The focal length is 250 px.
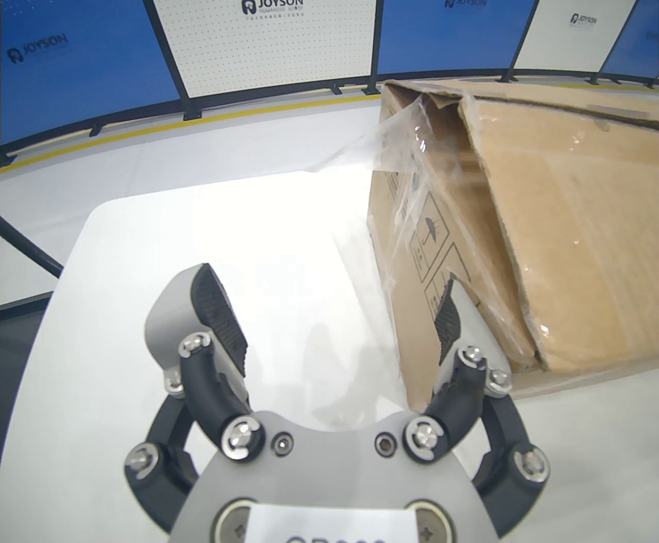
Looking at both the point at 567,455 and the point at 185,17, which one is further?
the point at 185,17

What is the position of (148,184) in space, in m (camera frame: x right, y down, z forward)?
(-1.078, -0.505, 1.361)

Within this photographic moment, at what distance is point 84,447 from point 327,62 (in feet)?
8.019

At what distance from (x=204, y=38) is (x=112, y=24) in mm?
529

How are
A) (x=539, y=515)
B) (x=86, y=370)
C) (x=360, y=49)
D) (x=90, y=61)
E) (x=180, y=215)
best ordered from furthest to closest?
(x=360, y=49) → (x=90, y=61) → (x=180, y=215) → (x=86, y=370) → (x=539, y=515)

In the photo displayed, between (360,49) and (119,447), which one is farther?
(360,49)

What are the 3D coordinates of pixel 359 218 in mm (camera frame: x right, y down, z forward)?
(34, -75, 345)

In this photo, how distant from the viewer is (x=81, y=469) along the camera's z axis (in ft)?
0.603

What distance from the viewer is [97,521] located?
165mm

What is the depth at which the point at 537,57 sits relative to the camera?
2210mm

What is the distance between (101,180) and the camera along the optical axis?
137.7 centimetres

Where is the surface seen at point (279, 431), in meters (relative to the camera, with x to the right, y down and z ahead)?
(-0.014, 0.040, 0.060)

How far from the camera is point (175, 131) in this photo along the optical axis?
5.552ft

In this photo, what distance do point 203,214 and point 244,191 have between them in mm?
71

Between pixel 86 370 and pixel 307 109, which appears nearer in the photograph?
pixel 86 370

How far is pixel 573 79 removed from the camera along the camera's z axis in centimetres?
248.1

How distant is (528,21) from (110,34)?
328.5 cm

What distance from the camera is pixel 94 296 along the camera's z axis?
27.5cm

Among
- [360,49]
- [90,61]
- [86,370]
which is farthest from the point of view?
[360,49]

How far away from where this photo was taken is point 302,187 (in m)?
0.382

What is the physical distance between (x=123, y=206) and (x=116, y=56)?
77.55 inches

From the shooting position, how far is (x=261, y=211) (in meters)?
0.353

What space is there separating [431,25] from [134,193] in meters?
2.490
